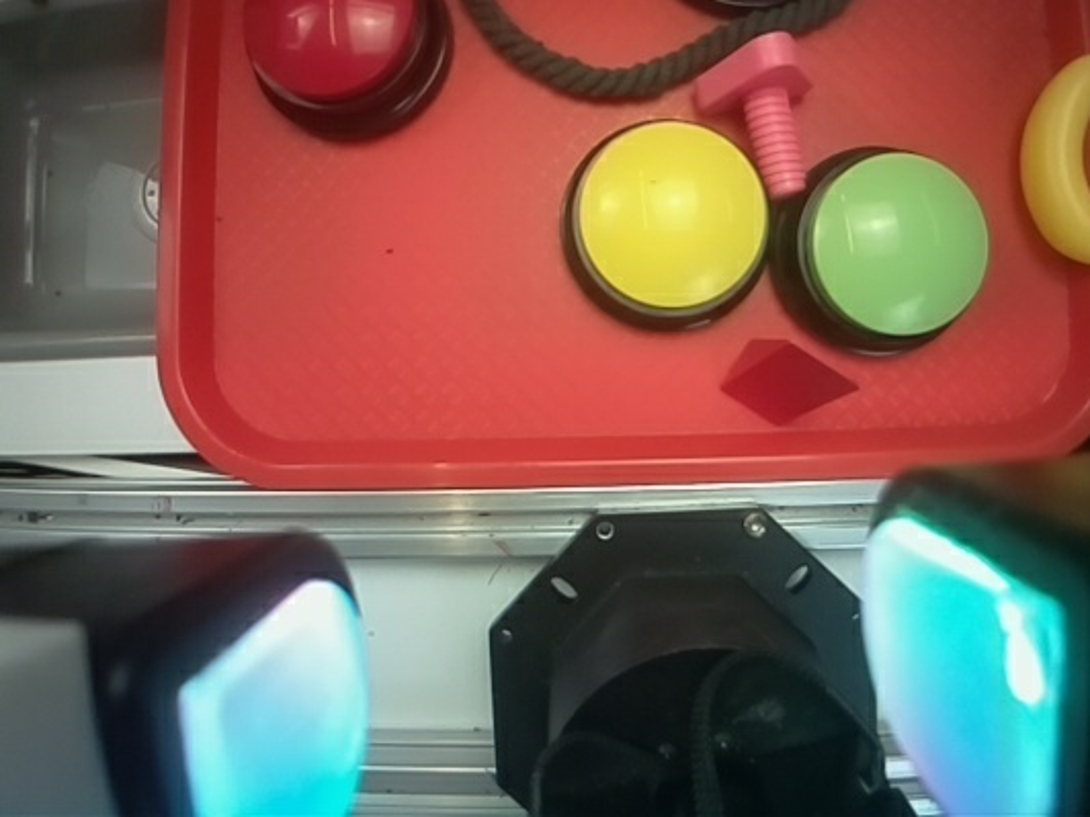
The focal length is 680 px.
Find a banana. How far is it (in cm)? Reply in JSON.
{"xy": [1070, 160], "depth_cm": 26.8}
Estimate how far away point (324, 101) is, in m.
0.269
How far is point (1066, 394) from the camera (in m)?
0.287
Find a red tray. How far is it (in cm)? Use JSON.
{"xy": [228, 388], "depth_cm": 28.2}
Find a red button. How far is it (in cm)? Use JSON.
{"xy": [334, 19], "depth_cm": 25.8}
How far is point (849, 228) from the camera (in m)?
0.257
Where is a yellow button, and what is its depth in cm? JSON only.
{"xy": [668, 216], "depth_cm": 25.5}
